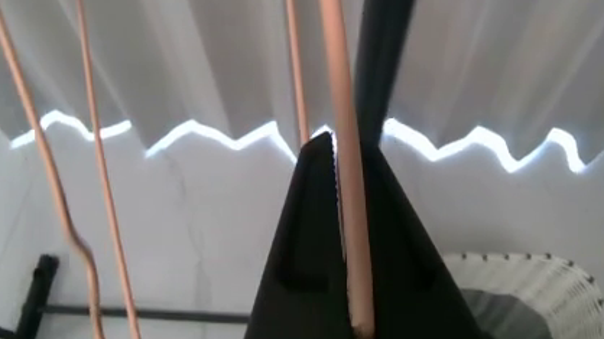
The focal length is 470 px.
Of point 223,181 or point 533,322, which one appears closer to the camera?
point 533,322

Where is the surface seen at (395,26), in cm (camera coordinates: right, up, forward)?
(4.1, 6.3, 20.3)

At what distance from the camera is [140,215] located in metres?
1.230

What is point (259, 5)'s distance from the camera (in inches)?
35.88

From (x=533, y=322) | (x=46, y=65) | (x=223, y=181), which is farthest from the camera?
(x=223, y=181)

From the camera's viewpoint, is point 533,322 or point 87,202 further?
point 87,202

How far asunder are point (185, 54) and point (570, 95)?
0.911 m

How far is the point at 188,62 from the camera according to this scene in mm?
1088

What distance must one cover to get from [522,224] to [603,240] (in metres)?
0.193

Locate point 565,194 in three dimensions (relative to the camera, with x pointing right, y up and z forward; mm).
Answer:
(690, -63, 1226)

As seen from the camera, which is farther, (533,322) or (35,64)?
(35,64)

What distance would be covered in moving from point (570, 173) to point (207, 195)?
972 mm

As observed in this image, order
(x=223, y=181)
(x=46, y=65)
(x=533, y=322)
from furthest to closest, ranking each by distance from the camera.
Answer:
1. (x=223, y=181)
2. (x=46, y=65)
3. (x=533, y=322)

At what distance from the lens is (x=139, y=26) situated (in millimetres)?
990

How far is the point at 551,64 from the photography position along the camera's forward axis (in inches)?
39.92

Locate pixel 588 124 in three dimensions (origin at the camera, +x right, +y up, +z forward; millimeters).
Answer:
(732, 116, 1190)

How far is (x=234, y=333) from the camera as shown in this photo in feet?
3.575

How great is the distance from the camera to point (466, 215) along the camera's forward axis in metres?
1.216

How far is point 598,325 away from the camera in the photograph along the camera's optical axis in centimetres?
66.7

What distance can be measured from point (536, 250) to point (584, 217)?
160mm

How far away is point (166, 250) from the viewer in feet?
3.897

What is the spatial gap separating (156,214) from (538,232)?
3.230ft

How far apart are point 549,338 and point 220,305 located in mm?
698
